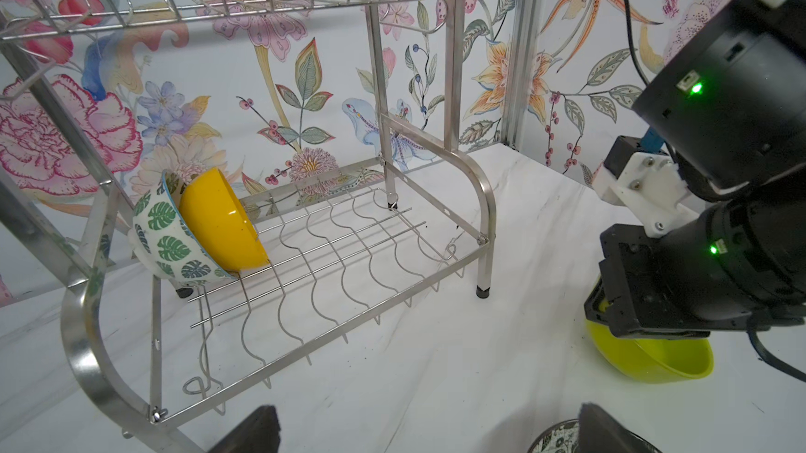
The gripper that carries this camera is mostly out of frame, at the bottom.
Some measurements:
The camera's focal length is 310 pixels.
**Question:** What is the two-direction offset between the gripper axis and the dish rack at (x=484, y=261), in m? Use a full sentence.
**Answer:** To line the gripper up with the dish rack at (x=484, y=261) in its own frame, it should move 0.07 m right and 0.08 m down.

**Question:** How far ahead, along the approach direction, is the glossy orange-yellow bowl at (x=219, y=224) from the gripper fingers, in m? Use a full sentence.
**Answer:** Counting only the direction the gripper points, the glossy orange-yellow bowl at (x=219, y=224) is ahead of the jaw tips by 0.21 m.

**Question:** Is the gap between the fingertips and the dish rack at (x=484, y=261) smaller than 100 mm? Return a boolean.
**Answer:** false

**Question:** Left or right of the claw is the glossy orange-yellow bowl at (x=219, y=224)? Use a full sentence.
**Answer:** To reach the glossy orange-yellow bowl at (x=219, y=224), the hand has to go left.

